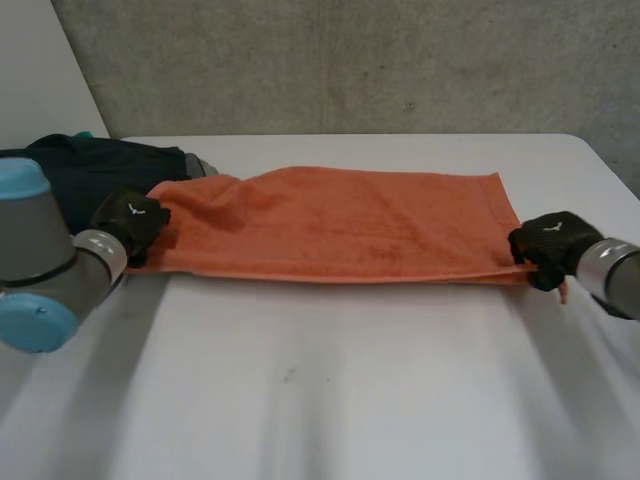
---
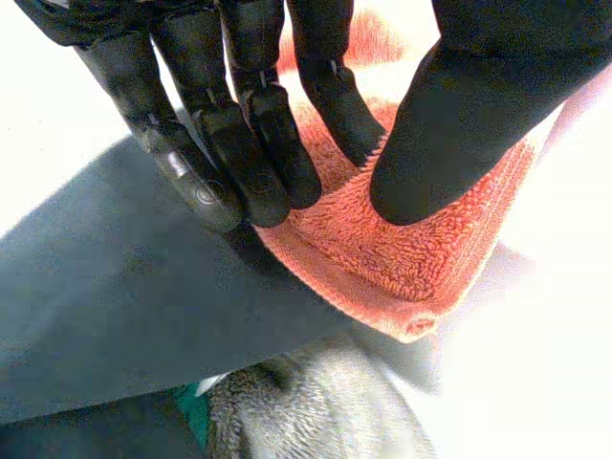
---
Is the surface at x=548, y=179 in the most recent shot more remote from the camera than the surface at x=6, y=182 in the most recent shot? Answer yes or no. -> No
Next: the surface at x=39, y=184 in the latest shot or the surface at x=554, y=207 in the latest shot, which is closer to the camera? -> The surface at x=554, y=207 in the latest shot is nearer.
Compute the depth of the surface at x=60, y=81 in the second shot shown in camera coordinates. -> About 481 mm.
